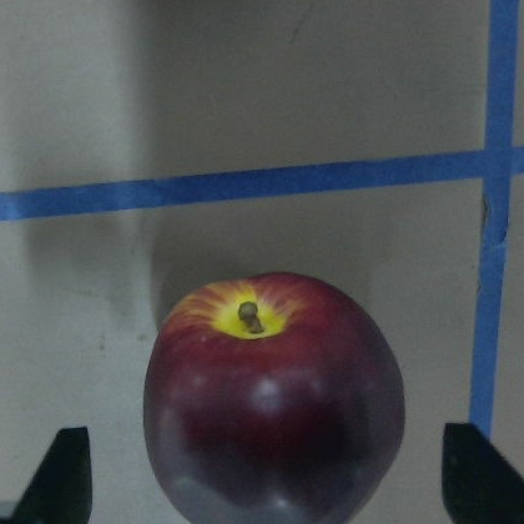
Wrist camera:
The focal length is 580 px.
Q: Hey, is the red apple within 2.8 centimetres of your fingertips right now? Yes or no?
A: Yes.
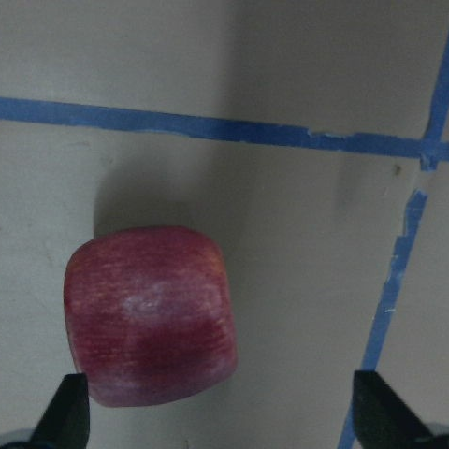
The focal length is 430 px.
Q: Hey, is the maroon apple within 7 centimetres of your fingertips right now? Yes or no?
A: Yes.
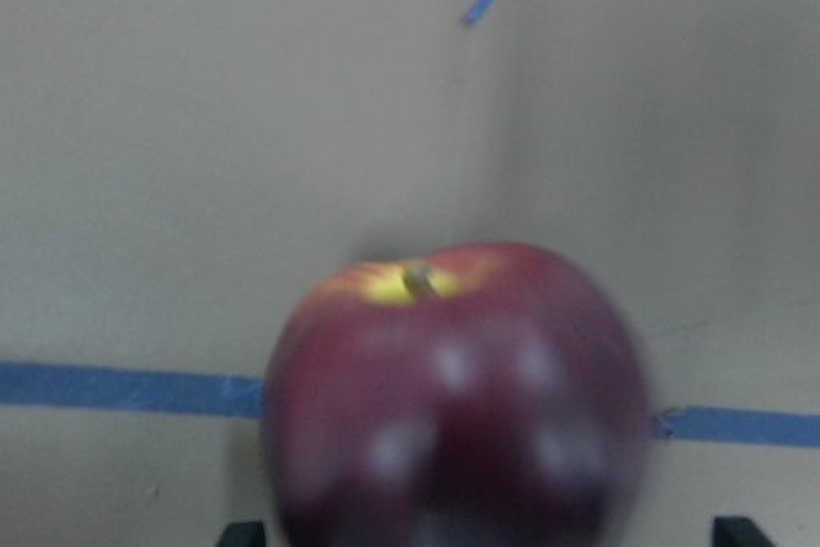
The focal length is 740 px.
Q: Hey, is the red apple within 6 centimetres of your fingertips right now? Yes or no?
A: Yes.
